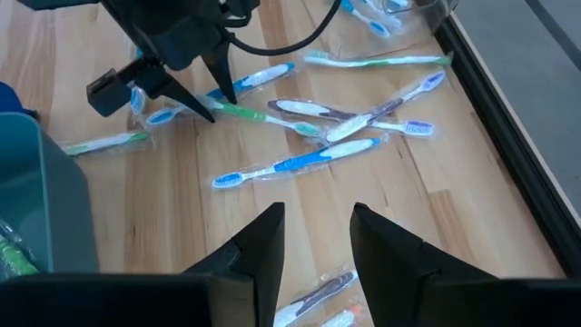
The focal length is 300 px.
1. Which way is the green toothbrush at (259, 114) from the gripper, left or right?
Going by the photo, left.
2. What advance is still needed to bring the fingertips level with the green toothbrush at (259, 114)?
0.241 metres more.
